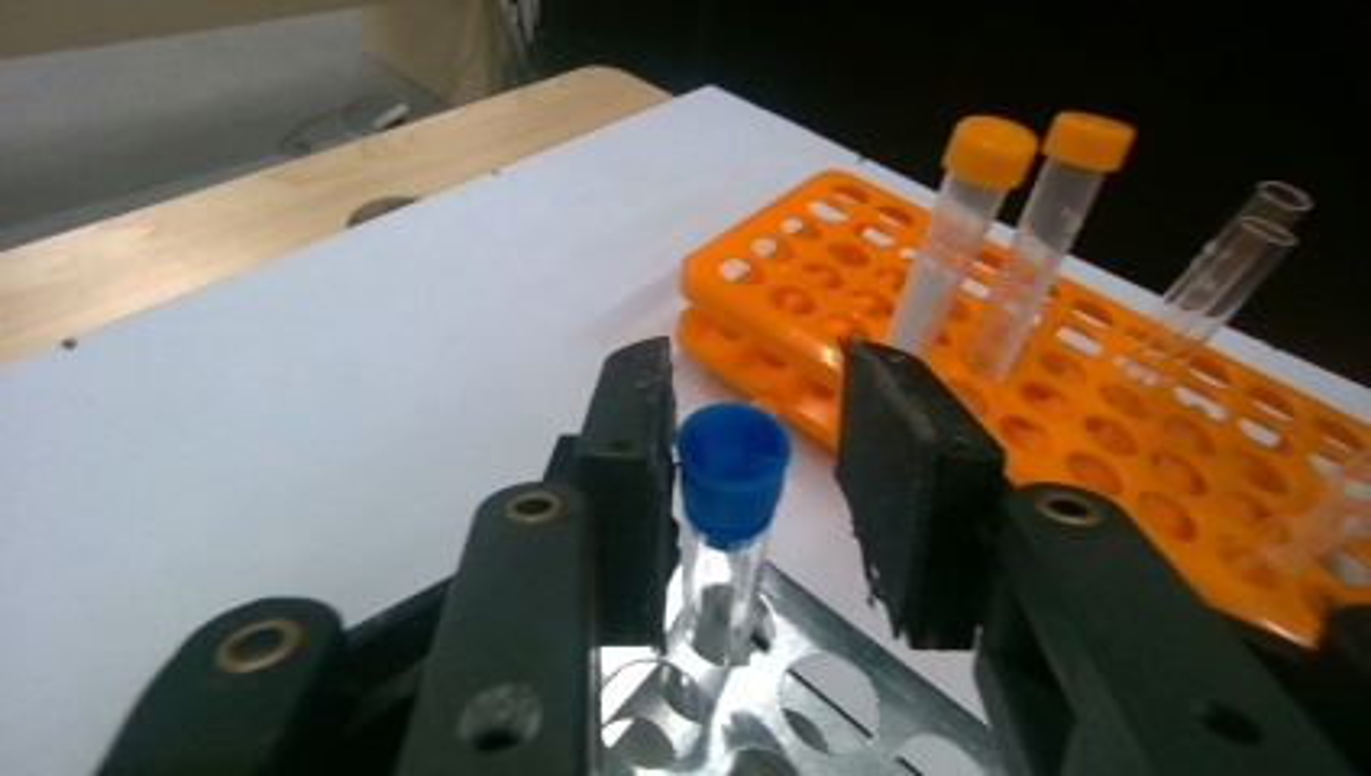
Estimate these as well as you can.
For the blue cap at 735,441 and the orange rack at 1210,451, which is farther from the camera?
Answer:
The orange rack lies farther out.
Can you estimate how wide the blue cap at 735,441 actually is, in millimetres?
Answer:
Approximately 12 mm.
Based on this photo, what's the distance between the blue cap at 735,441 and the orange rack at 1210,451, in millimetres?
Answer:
About 222 mm apart.
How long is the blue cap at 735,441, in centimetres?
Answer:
1.8 cm or so.
